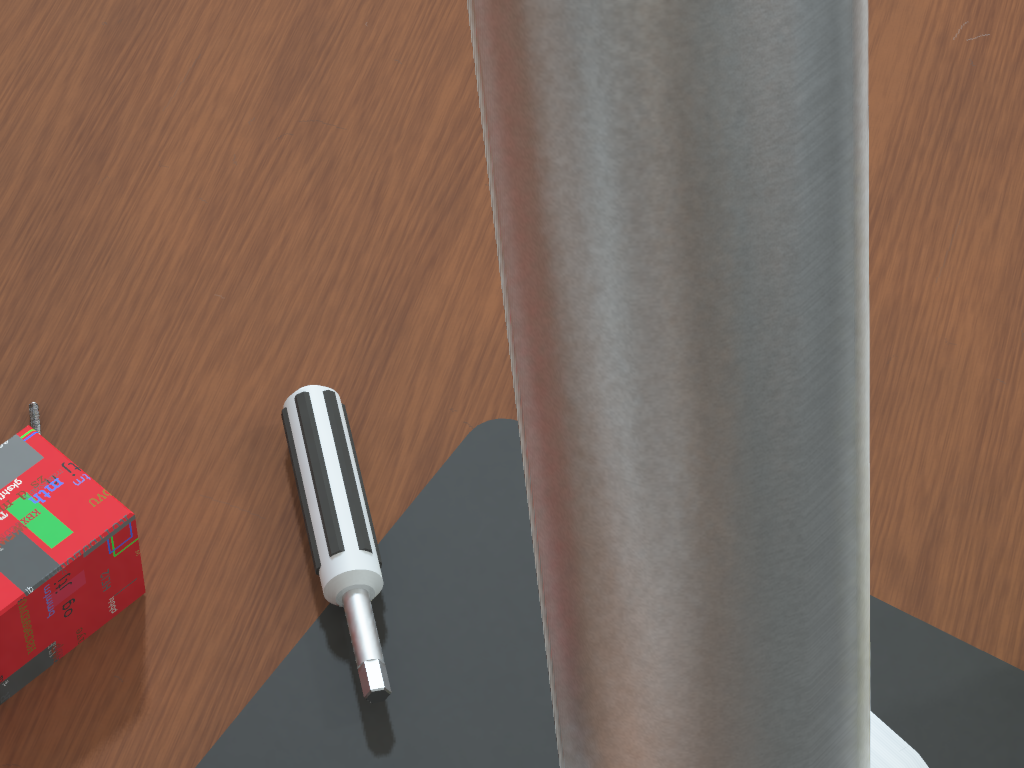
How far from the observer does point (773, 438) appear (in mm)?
479

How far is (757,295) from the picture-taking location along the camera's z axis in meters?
0.46

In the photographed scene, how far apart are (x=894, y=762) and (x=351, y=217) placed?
0.36 m

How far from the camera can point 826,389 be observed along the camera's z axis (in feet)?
1.58

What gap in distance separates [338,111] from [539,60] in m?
0.52

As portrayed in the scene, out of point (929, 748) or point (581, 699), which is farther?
point (929, 748)

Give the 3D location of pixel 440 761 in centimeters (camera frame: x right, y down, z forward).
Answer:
(-2.0, 10.4, 77.8)

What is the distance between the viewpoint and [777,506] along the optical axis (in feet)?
1.61

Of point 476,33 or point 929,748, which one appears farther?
point 929,748

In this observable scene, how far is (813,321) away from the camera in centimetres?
46.7

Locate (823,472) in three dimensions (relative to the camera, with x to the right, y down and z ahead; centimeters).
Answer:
(5.5, 1.6, 49.4)

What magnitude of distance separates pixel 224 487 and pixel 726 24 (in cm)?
44.4

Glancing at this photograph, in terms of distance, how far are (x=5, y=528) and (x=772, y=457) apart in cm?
35.0

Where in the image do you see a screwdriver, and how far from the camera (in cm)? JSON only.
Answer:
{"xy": [338, 521], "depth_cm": 80.7}

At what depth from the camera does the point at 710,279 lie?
0.45 m

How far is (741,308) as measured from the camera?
0.46 meters

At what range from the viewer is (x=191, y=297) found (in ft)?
2.90

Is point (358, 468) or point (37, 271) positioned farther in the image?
point (37, 271)
